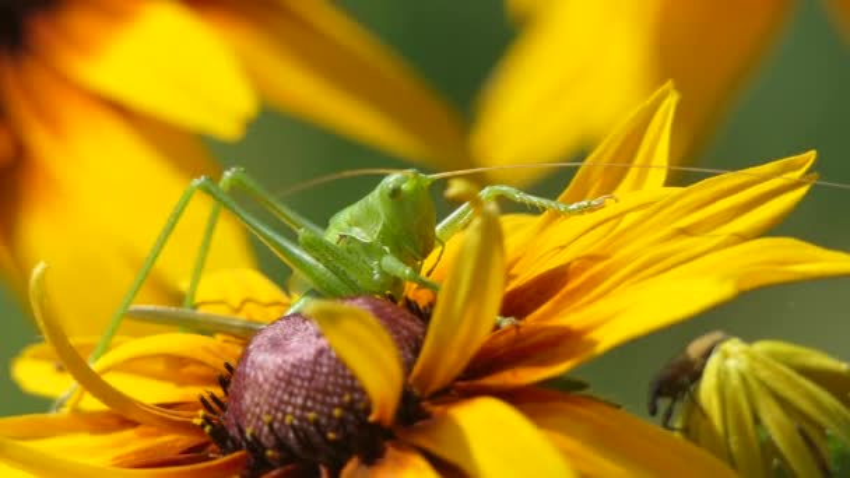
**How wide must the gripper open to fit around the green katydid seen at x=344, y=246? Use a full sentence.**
To fit around the green katydid seen at x=344, y=246, the fingers should spread 1 centimeter.

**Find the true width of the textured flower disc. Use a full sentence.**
Edge to edge, the textured flower disc spans 2 centimeters.

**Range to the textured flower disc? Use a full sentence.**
The distance between the lens and the textured flower disc is 21 centimeters.

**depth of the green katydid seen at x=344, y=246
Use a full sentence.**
From where the picture was taken, the green katydid seen at x=344, y=246 is about 24 centimeters away.

